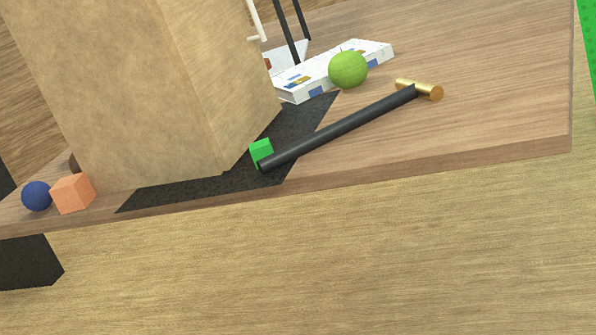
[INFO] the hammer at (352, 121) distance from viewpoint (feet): 3.8
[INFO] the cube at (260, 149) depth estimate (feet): 3.8
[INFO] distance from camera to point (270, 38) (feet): 6.6
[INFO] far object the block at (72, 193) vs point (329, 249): point (329, 249)
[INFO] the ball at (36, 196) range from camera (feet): 4.3
